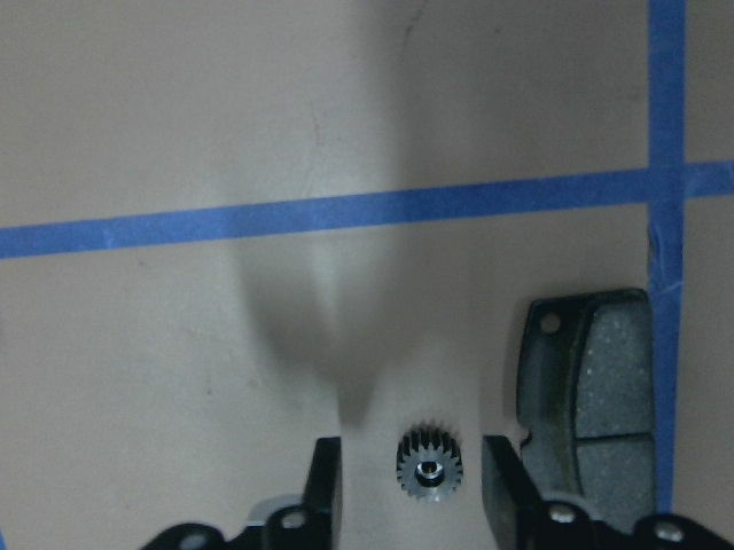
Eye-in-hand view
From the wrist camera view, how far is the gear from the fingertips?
1.4 centimetres

